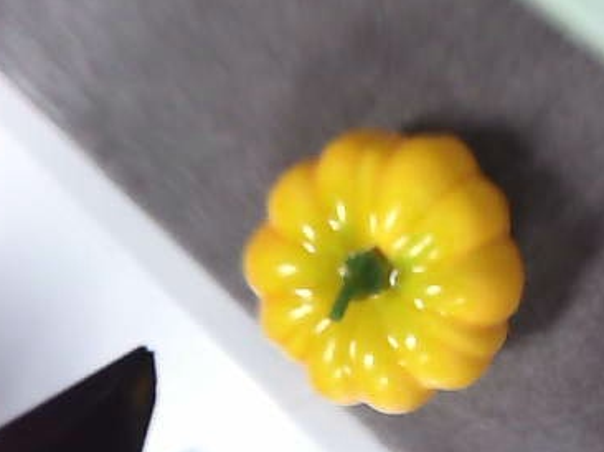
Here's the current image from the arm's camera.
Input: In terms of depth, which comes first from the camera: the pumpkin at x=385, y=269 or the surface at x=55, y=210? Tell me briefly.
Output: The pumpkin at x=385, y=269, I think.
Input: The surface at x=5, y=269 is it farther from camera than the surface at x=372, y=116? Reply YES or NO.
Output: YES.
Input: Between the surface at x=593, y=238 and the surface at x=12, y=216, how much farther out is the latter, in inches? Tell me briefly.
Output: Looks like 3.7in.
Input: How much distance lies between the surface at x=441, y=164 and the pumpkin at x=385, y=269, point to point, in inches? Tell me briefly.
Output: About 1.3in, straight-line.
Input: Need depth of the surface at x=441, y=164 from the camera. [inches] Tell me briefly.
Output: Roughly 7.8in.
